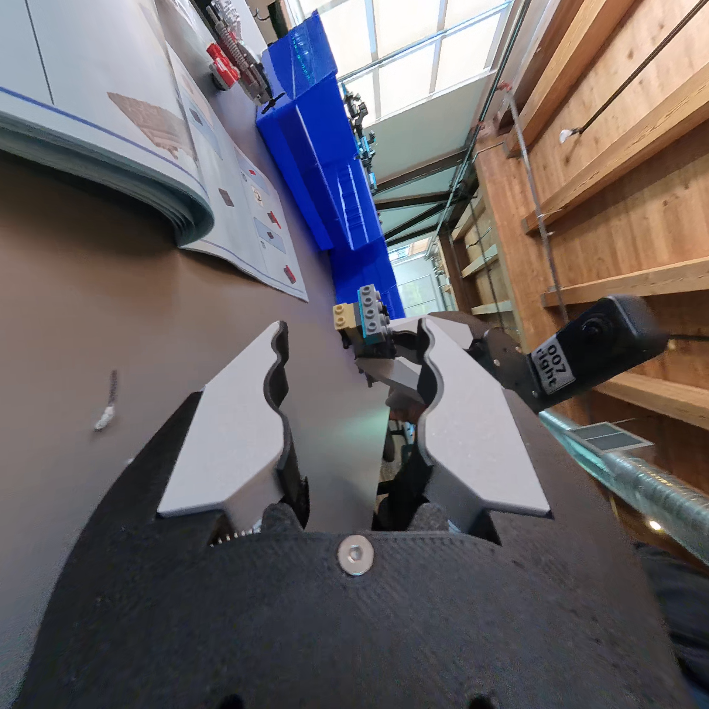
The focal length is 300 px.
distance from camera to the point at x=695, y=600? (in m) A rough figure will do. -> Close to 0.27 m.
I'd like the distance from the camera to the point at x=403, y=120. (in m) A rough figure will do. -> The point at x=403, y=120 sits about 4.07 m away.
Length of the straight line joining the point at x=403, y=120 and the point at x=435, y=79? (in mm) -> ~597 mm
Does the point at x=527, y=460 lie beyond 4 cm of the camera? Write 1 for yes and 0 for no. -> 1
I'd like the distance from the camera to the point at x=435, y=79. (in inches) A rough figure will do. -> Approximately 141 in.
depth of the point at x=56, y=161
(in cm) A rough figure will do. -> 8 cm, roughly.
